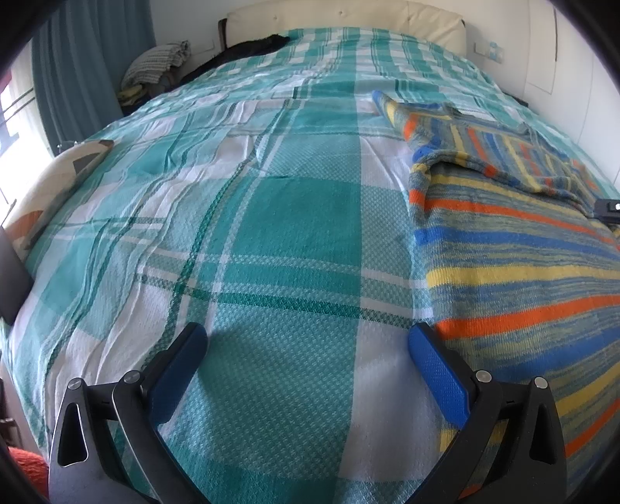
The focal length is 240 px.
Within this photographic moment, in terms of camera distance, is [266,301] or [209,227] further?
[209,227]

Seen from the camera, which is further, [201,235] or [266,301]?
[201,235]

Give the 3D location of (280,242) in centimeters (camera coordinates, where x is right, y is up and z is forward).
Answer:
(-1.4, 0.8, 12.8)

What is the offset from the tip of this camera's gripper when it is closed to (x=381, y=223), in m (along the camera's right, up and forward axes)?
(0.044, 0.054, 0.002)

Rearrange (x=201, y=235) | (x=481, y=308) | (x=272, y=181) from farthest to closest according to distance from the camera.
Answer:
(x=272, y=181) > (x=201, y=235) > (x=481, y=308)

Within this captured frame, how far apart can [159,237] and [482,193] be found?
0.23m

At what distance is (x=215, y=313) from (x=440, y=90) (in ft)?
1.71

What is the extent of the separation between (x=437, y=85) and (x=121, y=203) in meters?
0.57

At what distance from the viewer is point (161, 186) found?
0.18 meters

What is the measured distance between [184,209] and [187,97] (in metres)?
0.66

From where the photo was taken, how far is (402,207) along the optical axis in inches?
5.53

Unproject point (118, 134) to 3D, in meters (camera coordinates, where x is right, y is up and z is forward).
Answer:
(-0.451, 0.294, 0.382)

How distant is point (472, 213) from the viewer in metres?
0.13

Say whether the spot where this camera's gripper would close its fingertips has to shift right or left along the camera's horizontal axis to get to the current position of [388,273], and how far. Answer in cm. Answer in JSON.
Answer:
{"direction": "right", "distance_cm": 3.9}

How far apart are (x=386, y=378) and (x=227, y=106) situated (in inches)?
14.37

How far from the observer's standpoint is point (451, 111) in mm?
249

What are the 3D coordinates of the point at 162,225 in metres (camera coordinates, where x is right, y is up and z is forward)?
(-0.102, 0.022, 0.145)

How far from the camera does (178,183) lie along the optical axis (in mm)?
177

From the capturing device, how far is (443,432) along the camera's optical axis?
62 mm

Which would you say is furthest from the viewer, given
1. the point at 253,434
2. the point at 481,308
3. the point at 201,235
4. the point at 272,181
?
the point at 272,181

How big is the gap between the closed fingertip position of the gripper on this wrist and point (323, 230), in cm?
5.0

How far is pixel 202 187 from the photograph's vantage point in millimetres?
168

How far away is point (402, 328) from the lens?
93mm

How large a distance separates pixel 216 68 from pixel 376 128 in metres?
1.51

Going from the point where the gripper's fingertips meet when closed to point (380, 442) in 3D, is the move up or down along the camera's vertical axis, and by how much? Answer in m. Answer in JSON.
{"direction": "down", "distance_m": 0.032}

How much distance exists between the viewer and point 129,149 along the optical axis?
0.906 ft
